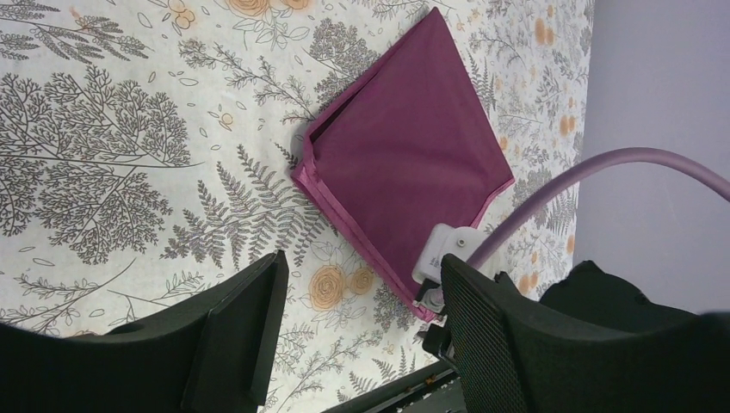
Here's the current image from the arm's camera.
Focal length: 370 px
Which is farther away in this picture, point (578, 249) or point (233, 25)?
point (578, 249)
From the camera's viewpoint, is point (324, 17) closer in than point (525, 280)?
Yep
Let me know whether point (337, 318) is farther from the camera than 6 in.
Yep
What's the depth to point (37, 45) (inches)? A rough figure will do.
7
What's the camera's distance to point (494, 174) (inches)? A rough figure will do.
19
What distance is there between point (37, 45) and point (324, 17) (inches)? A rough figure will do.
7
